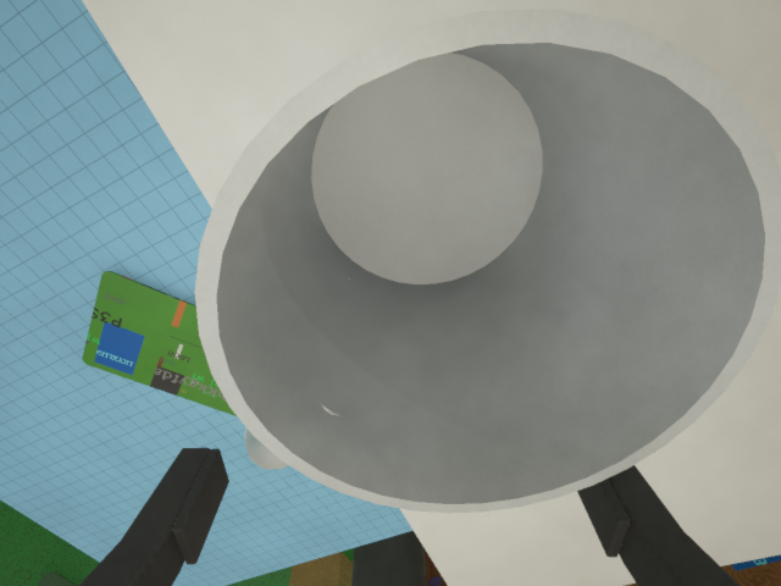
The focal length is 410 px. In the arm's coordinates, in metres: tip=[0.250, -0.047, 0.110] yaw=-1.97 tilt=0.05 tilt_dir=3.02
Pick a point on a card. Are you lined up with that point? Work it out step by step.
Card: pixel (150, 341)
Going straight down, the gripper lands at: (391, 290)
Error right in the image ≈ -0.107 m
Error up in the image ≈ -0.021 m
Image right, in the arm's axes = (cos(yaw), sin(yaw)) = (cos(-1.97), sin(-1.97)) = (-0.389, -0.921)
Image up, in the arm's axes = (-sin(yaw), cos(yaw)) = (0.921, -0.389)
Move = error right × image right + error up × image up = -0.107 × (-0.389, -0.921) + (-0.021) × (0.921, -0.389) = (0.022, 0.107) m
New position = tip + move = (0.250, -0.047) + (0.022, 0.107) = (0.272, 0.060) m
Length of the move = √(0.022² + 0.107²) = 0.109 m
Lined up (within 0.02 m)? 0.109 ≥ 0.02, so no
